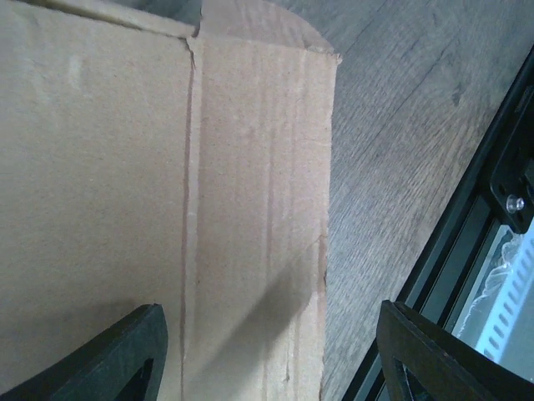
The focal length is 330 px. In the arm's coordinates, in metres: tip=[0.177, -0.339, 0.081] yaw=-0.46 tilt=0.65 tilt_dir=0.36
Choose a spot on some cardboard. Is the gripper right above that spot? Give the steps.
Cardboard: at (165, 146)
Spot straight below the gripper: (249, 307)
Offset right in the picture ≈ -0.026 m
Offset up in the picture ≈ 0.053 m
Picture right, in the arm's axes = (cos(yaw), sin(yaw)) = (cos(-0.46), sin(-0.46)) = (0.896, -0.444)
Picture up, in the arm's axes = (-sin(yaw), cos(yaw)) = (0.444, 0.896)
Move = offset right × picture right + offset up × picture up = -0.026 × (0.896, -0.444) + 0.053 × (0.444, 0.896) = (0.000, 0.059) m
Goal = tip + move = (0.177, -0.339) + (0.000, 0.059) = (0.177, -0.280) m
Distance to move = √(0.000² + 0.059²) = 0.059 m
Lined up (within 0.02 m)? 0.059 ≥ 0.02, so no
